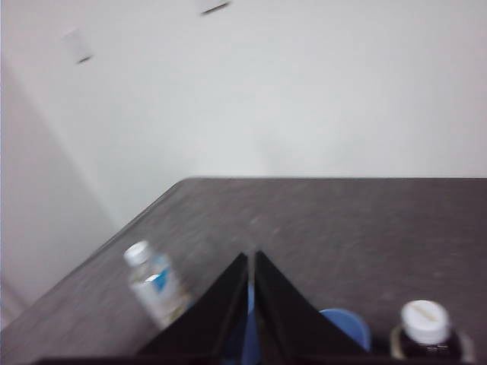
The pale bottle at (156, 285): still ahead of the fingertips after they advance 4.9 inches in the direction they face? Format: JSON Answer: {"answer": true}
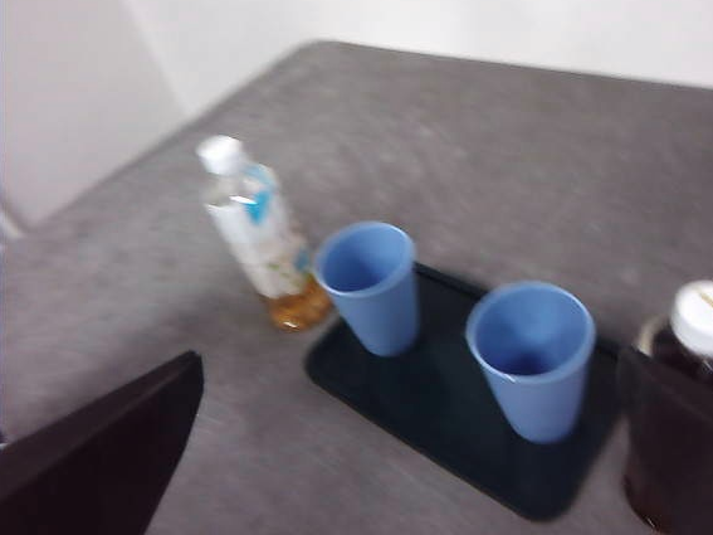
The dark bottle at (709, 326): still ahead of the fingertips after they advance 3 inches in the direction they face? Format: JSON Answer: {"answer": true}
